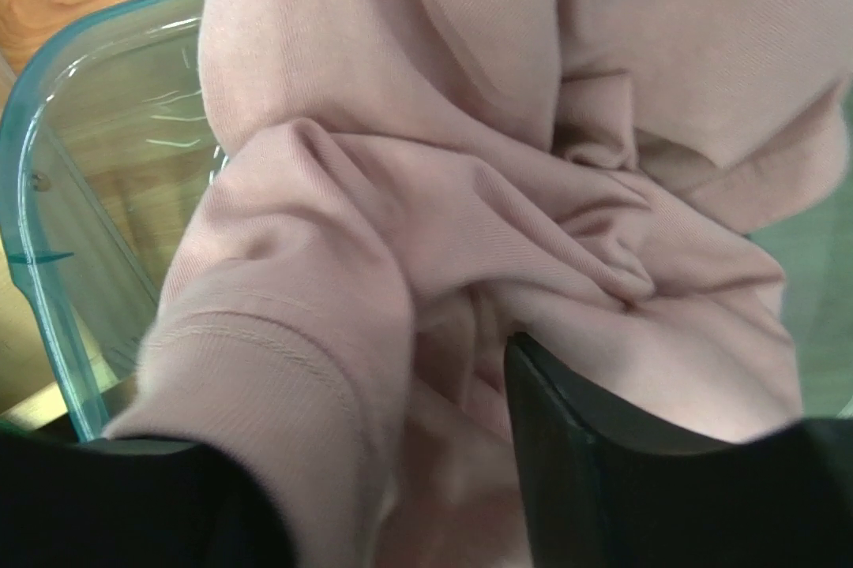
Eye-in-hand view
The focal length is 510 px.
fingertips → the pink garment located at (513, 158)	2.3 in
